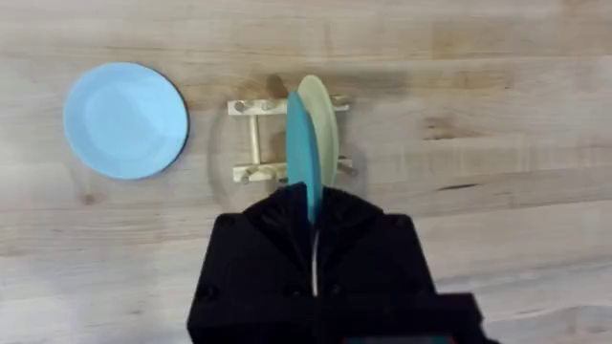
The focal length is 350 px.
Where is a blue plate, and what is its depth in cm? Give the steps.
Position in the image: (126, 123)
Opposite edges: (64, 120), (187, 120)
Size in pixels = 187 - 64 = 123 px
Physical size ≈ 11.6 cm
Depth = focal length × physical size / size in pixels = 350 × 11.6 / 123 = 33.0 cm
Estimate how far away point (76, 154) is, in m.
0.35
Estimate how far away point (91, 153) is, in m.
0.34
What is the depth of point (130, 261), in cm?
36.8
